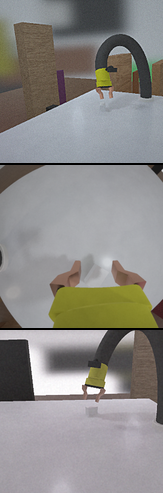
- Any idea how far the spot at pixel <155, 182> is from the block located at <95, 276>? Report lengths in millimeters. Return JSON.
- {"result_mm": 556}
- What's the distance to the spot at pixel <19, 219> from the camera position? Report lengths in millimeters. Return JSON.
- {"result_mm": 211}
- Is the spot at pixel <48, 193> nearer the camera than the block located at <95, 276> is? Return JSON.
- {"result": false}
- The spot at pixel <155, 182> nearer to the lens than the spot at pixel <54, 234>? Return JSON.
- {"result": false}
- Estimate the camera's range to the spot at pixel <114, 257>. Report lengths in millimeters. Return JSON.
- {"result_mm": 205}
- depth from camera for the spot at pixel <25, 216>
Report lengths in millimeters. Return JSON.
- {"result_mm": 212}
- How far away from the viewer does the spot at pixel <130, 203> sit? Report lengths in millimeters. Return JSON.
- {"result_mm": 221}
